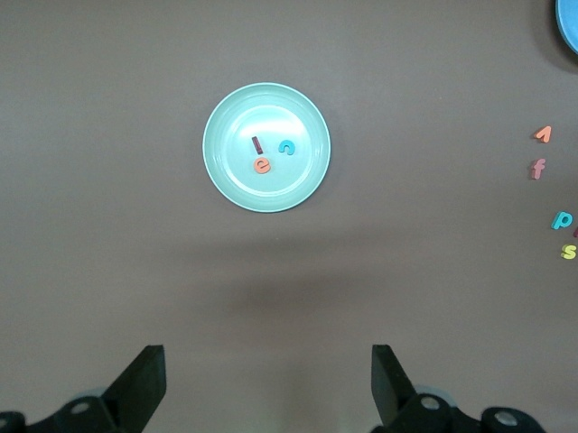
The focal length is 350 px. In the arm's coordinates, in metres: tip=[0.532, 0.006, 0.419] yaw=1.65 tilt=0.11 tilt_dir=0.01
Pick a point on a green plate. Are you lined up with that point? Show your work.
Green plate: at (265, 194)
Spot straight below the gripper: (287, 210)
Offset right in the picture ≈ -0.033 m
Offset up in the picture ≈ 0.024 m
Picture right, in the arm's axes = (cos(yaw), sin(yaw)) = (cos(1.65), sin(1.65)) = (-0.079, 0.997)
Picture up, in the arm's axes = (-sin(yaw), cos(yaw)) = (-0.997, -0.079)
Move = offset right × picture right + offset up × picture up = -0.033 × (-0.079, 0.997) + 0.024 × (-0.997, -0.079) = (-0.021, -0.035) m
Target = tip + move = (0.532, 0.006) + (-0.021, -0.035) = (0.511, -0.029) m
Distance to move = √((-0.021)² + (-0.035)²) = 0.041 m
Lined up (within 0.02 m)? 0.041 ≥ 0.02, so no
